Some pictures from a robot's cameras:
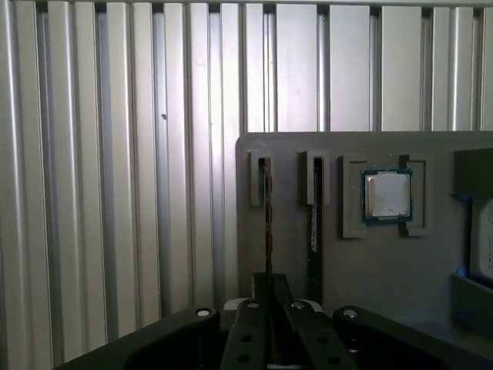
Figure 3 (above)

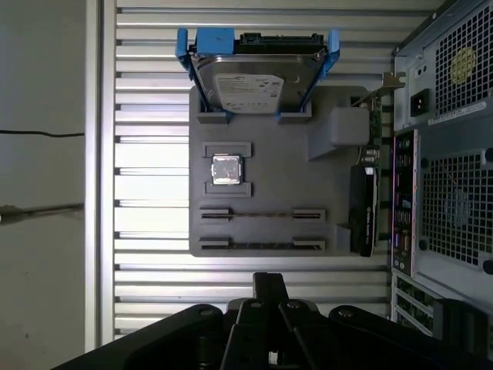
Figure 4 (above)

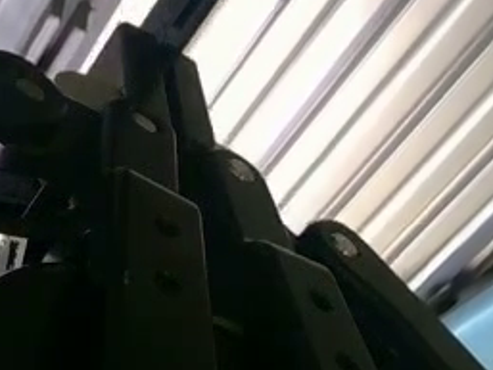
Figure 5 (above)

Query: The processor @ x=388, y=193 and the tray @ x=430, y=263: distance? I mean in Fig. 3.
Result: 6.9cm
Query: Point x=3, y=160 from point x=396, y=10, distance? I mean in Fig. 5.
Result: 23.2cm
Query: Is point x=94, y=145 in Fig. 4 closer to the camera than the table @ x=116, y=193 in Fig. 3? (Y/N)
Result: N
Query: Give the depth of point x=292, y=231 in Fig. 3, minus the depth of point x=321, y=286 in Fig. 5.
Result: 12.0cm
